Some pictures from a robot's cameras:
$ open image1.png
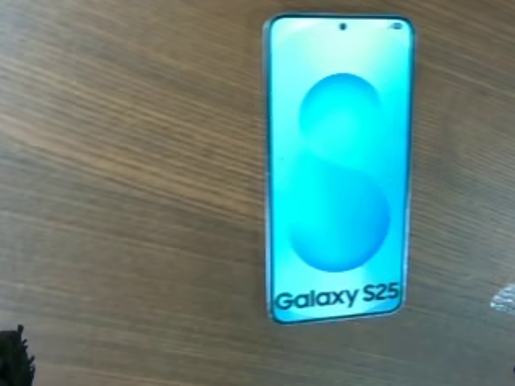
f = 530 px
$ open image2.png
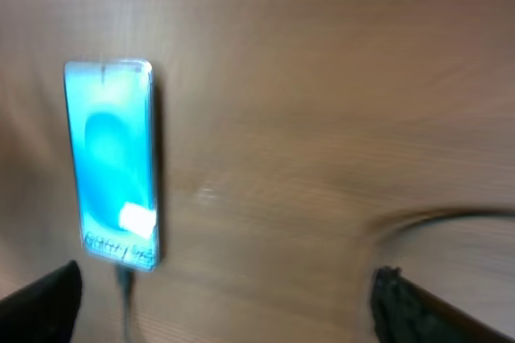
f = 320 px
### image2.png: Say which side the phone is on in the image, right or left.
left

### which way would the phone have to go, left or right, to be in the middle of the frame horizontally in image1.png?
left

